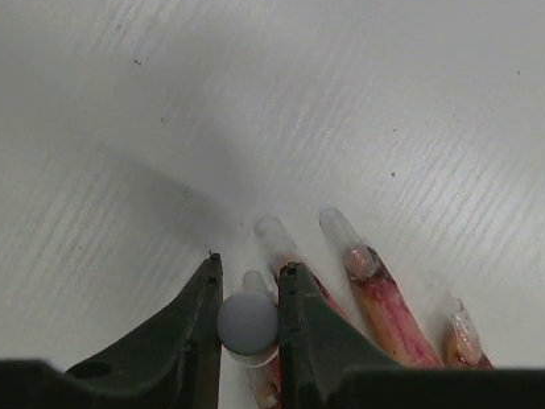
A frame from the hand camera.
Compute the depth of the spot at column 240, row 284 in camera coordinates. That's 180 millimetres.
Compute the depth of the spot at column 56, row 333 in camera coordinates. That's 174 millimetres.
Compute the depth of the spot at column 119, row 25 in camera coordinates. That's 155 millimetres.
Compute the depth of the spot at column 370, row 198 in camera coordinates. That's 181 millimetres.
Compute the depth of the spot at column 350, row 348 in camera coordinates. That's 84 millimetres.
